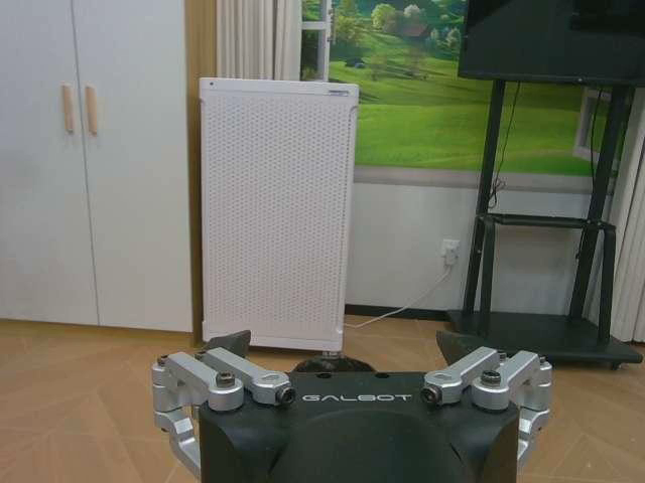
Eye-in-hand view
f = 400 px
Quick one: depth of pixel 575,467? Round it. I'd estimate 111cm.
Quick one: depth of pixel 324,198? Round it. I'd estimate 145cm.
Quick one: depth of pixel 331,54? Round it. I'd estimate 182cm.
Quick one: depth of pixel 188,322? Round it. I'd estimate 162cm.
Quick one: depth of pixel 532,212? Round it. I'd estimate 193cm.
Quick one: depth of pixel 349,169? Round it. I'd estimate 140cm.
